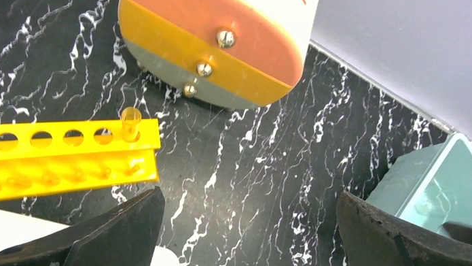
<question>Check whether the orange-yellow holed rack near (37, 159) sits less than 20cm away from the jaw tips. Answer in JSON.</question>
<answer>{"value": false}</answer>
